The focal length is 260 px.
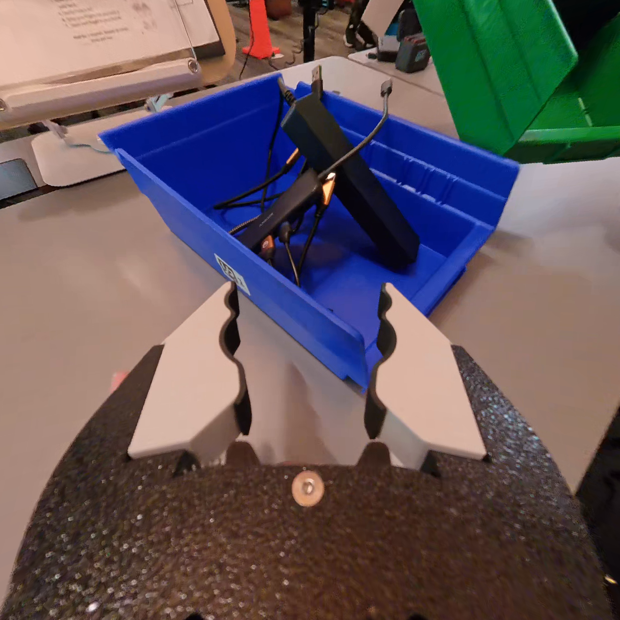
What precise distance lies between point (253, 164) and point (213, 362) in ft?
1.064

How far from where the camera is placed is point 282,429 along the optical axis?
19.6 centimetres

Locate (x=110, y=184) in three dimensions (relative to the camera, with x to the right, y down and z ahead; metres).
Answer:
(-0.269, -0.169, 0.351)

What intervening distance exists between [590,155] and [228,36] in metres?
0.429

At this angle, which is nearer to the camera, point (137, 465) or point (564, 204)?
point (137, 465)

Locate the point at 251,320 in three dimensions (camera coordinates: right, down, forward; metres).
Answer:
(-0.055, 0.010, 0.245)

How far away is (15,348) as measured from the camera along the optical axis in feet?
0.739

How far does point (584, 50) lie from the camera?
29.6 cm

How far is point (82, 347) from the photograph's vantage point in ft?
0.745

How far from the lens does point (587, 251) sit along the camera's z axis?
30.2cm

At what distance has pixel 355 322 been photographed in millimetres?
245

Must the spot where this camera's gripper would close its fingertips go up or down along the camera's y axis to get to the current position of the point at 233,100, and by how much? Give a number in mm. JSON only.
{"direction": "up", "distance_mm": 210}

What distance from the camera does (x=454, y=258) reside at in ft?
0.737

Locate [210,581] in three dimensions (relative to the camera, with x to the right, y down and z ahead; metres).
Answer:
(-0.015, 0.041, 0.040)

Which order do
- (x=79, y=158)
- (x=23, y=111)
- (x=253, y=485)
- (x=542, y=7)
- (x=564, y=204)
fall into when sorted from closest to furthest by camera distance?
(x=253, y=485)
(x=542, y=7)
(x=23, y=111)
(x=564, y=204)
(x=79, y=158)

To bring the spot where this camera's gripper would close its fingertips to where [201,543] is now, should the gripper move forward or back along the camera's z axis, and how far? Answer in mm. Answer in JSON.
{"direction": "back", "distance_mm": 110}

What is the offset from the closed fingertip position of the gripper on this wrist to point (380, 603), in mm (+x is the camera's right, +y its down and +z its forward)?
(10, 57, -115)

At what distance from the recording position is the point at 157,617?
3.6 cm

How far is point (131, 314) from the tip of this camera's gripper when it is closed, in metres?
0.194

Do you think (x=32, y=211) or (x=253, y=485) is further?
(x=32, y=211)

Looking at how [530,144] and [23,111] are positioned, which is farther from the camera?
[23,111]

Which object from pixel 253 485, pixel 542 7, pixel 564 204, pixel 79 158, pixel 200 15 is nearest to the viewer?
pixel 253 485

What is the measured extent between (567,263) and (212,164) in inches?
16.42

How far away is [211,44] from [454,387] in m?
0.451

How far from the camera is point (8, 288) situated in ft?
0.846

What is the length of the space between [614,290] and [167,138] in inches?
18.97

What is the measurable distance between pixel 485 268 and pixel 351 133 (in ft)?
0.676
